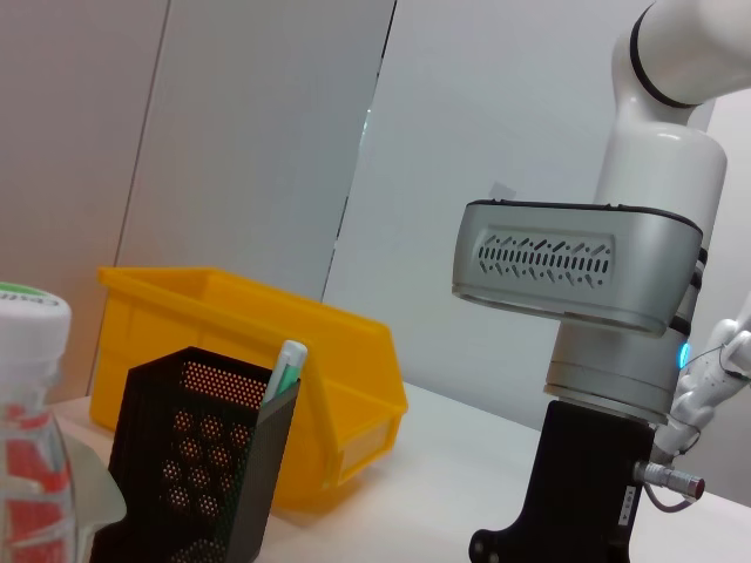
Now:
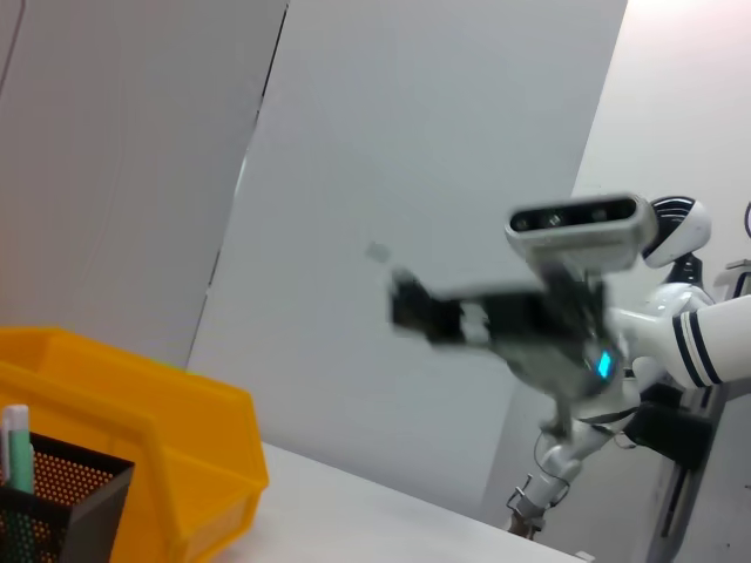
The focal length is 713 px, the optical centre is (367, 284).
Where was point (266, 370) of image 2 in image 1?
[395, 310]
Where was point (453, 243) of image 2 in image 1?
[581, 181]
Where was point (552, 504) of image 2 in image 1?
[681, 452]
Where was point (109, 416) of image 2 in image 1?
[272, 342]
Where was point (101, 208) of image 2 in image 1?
[246, 159]
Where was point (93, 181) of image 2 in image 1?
[238, 133]
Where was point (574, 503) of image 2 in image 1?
[705, 452]
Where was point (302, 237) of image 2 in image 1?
[427, 181]
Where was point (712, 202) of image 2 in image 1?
out of view
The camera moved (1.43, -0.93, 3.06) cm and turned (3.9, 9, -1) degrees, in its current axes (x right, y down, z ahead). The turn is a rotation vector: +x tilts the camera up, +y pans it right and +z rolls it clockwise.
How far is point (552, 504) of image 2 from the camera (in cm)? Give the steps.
Same point in image 1: (681, 452)
Lens distortion: small
Corrected for the turn = (681, 452) rotated by (-3.9, -9, 1) degrees = (556, 498)
Parallax in y = 498 − 504 = -6 px, too small to triangulate
Depth ≈ 195.7 cm
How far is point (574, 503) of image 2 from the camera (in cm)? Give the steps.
Same point in image 1: (705, 452)
Lens distortion: small
Corrected for the turn = (705, 452) rotated by (-3.9, -9, 1) degrees = (578, 497)
Parallax in y = 497 − 503 = -6 px, too small to triangulate
Depth ≈ 247.9 cm
